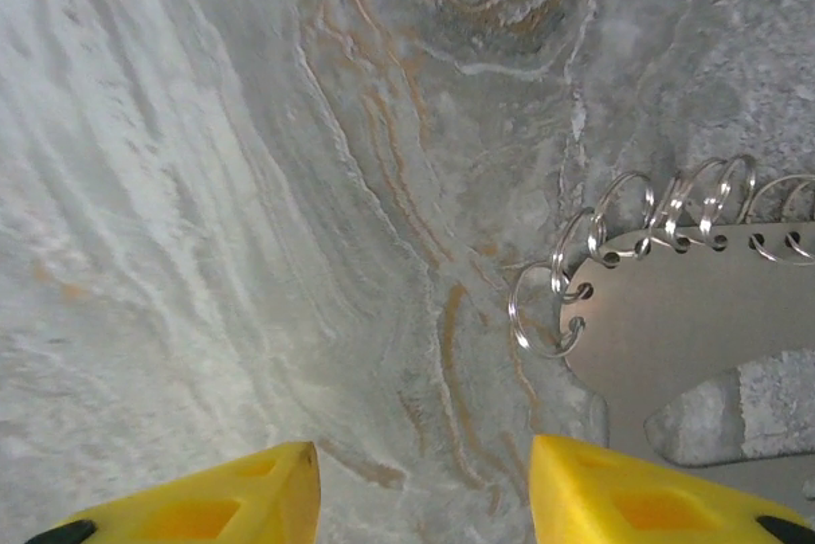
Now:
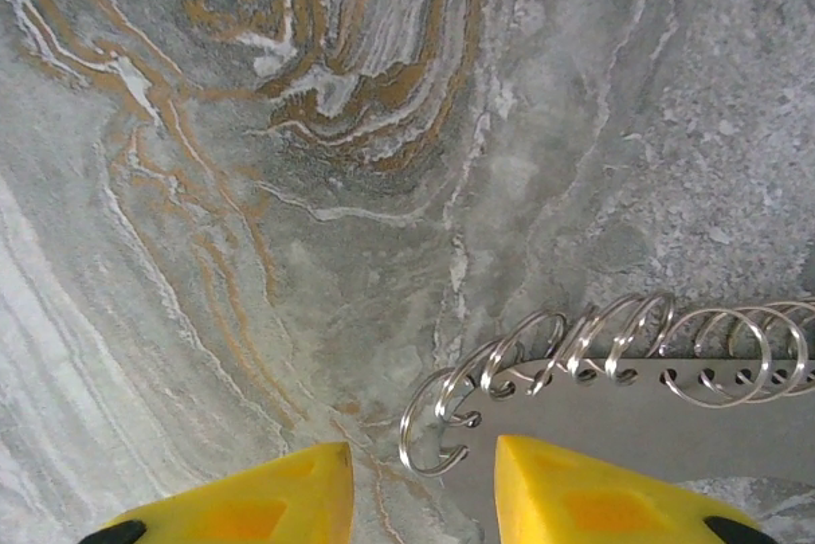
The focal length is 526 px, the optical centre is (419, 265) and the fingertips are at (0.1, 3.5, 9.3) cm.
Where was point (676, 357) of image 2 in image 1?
[762, 222]
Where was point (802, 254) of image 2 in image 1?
out of view
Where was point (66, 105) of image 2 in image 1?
out of view
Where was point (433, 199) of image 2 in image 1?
[555, 57]
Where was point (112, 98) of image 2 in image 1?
out of view
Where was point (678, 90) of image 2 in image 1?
out of view
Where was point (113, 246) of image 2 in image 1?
[299, 95]
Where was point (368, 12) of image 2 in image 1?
out of view
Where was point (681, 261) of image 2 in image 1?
[771, 116]
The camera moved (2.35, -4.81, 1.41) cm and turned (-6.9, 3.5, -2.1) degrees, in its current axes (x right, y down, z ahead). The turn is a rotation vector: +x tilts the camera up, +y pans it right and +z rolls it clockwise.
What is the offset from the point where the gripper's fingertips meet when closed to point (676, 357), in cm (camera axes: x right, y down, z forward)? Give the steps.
Match in image 1: (762, 222)
Lens distortion: small
With the camera's turn undone = (762, 222) rotated by (6.9, -3.5, 2.1) degrees = (725, 172)
Parallax in y = 172 − 357 = -185 px
Pixels from centre = 172 − 265 = -93 px
Depth = (focal length × move down − pixels from centre × move ahead) ÷ parallax = (526 × (-4.81) − (-93) × 1.41) ÷ (-185) = (-2530.06 − (-131.13)) ÷ (-185) = -2398.93 ÷ (-185) = 13.0 cm
Right of the camera = (x − centre x) × depth ÷ focal length = (676 − 419) × 13.0 ÷ 526 = 6.4 cm
Down from the camera = (y − centre y) × depth ÷ focal length = (357 − 265) × 13.0 ÷ 526 = 2.3 cm
From the fingertips = (right, down, depth) − fingertips = (6.4, 2.3, 13.0) − (0.1, 3.5, 9.3) = (6.3, -1.2, 3.7) cm
Would the fingertips close on that exact spot? no
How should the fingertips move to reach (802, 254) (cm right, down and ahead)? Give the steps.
Match in image 1: out of view, so can't triangulate
Depth ≈ 11.9 cm
Right of the camera = (x − centre x) × depth ÷ focal length = (802 − 419) × 11.9 ÷ 526 = 8.7 cm
Down from the camera = (y − centre y) × depth ÷ focal length = (254 − 265) × 11.9 ÷ 526 = -0.2 cm
From the fingertips = (right, down, depth) − fingertips = (8.7, -0.2, 11.9) − (0.1, 3.5, 9.3) = (8.6, -3.7, 2.6) cm
Would the fingertips close on that exact spot? no
